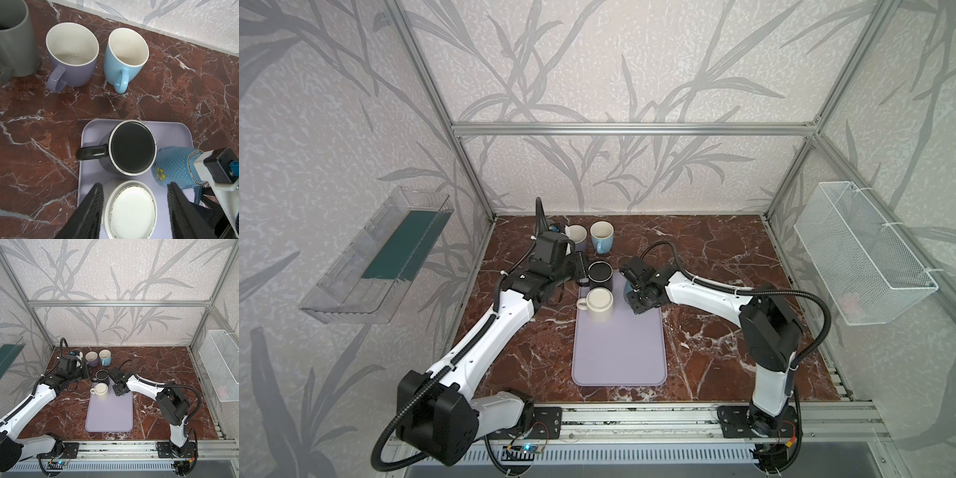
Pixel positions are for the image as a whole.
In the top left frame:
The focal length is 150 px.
### Would the gripper still be short of the cream mug near column 132, row 210 after advancing 3 cm in the direction it points? Reply YES or NO.
YES.

### In this picture, the blue dotted mug near column 174, row 169 is left of the gripper or right?
Right.

### How far ahead along the tool axis is the blue dotted mug near column 174, row 169 from the TCP?
Approx. 13.0 cm.

### How far left/right must the TCP travel to sit in line with the cream mug near column 132, row 210?
Left by 0.3 cm.

### For alignment with the cream mug near column 132, row 210, how much vertical motion in the tool frame does the gripper need?
Down by 13.2 cm.

